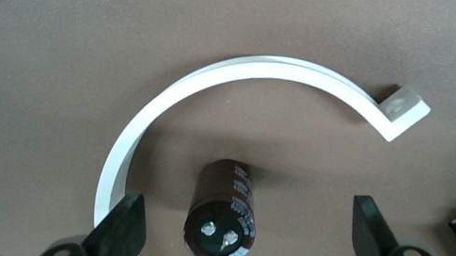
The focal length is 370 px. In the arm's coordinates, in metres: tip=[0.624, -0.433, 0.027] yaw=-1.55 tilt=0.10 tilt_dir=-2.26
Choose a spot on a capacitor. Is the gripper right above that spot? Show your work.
Capacitor: pixel (222, 213)
Spot straight below the gripper: (249, 218)
Offset right in the image ≈ -0.011 m
Offset up in the image ≈ 0.011 m
Image right, in the arm's axes = (cos(yaw), sin(yaw)) = (cos(-1.55), sin(-1.55)) = (0.021, -1.000)
Image up, in the arm's axes = (-sin(yaw), cos(yaw)) = (1.000, 0.021)
Move = offset right * image right + offset up * image up = -0.011 * (0.021, -1.000) + 0.011 * (1.000, 0.021) = (0.011, 0.011) m
New position = tip + move = (0.624, -0.433) + (0.011, 0.011) = (0.635, -0.422) m
Distance to move = sqrt(0.011^2 + 0.011^2) = 0.016 m
Lined up (within 0.02 m)? 0.016 < 0.02, so yes
